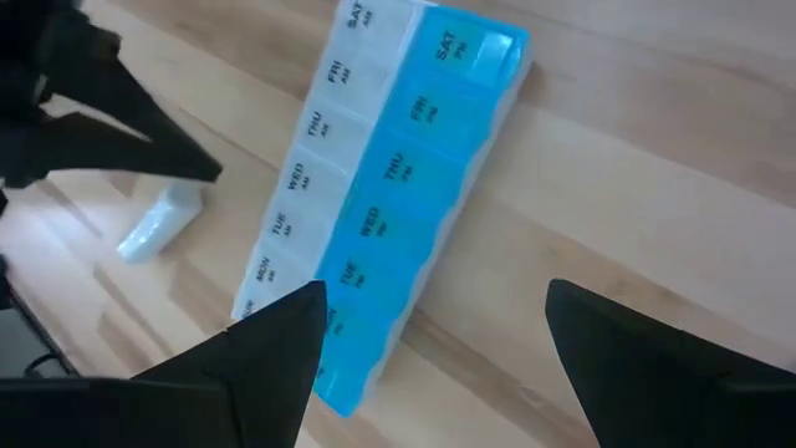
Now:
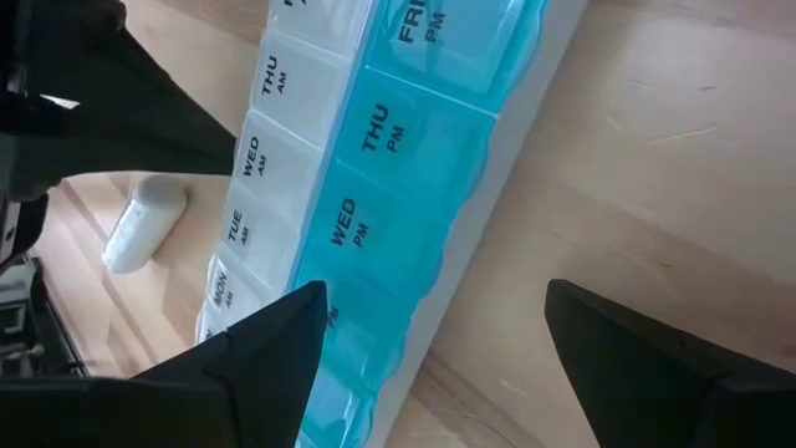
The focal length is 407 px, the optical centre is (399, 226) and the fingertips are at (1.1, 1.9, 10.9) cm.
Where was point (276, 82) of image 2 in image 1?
[320, 129]
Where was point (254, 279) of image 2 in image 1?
[295, 261]
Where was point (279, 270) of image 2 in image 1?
[314, 255]
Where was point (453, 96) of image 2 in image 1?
[443, 153]
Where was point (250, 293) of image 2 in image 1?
[292, 271]
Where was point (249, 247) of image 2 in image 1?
[292, 238]
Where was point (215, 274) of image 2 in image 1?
[258, 258]
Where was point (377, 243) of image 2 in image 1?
[392, 235]
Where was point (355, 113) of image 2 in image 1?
[379, 156]
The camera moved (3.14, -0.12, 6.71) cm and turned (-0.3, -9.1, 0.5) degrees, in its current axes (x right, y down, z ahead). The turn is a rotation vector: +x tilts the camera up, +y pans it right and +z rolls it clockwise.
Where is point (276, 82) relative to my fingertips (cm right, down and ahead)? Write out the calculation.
Same point in image 1: (320, 129)
Lens distortion: small
Corrected for the turn = (320, 129) rotated by (0.3, 9.1, -0.5) degrees = (385, 129)
Disparity in x = 385 - 276 = 109 px
Pixels from centre = 385 - 399 = -14 px
Depth = (focal length * move right - pixels from centre * move ahead) / disparity = (407 * 3.14 - (-14) * 6.71) / 109 = (1277.98 - (-93.94)) / 109 = 1371.92 / 109 = 12.6 cm
Right of the camera = (x - centre x) * depth / focal length = (276 - 399) * 12.6 / 407 = -3.8 cm
Down from the camera = (y - centre y) * depth / focal length = (82 - 226) * 12.6 / 407 = -4.5 cm
From the fingertips = (right, down, depth) - fingertips = (-3.8, -4.5, 12.6) - (1.1, 1.9, 10.9) = (-4.9, -6.4, 1.7) cm
Would the fingertips close on that exact spot? no
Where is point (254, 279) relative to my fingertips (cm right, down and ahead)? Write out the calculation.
Same point in image 1: (295, 261)
Lens distortion: small
Corrected for the turn = (295, 261) rotated by (0.3, 9.1, -0.5) degrees = (362, 259)
Disparity in x = 362 - 254 = 108 px
Pixels from centre = 362 - 399 = -37 px
Depth = (focal length * move right - pixels from centre * move ahead) / disparity = (407 * 3.14 - (-37) * 6.71) / 108 = (1277.98 - (-248.27)) / 108 = 1526.25 / 108 = 14.1 cm
Right of the camera = (x - centre x) * depth / focal length = (254 - 399) * 14.1 / 407 = -5.0 cm
Down from the camera = (y - centre y) * depth / focal length = (279 - 226) * 14.1 / 407 = 1.8 cm
From the fingertips = (right, down, depth) - fingertips = (-5.0, 1.8, 14.1) - (1.1, 1.9, 10.9) = (-6.1, -0.1, 3.2) cm
Would the fingertips close on that exact spot? no
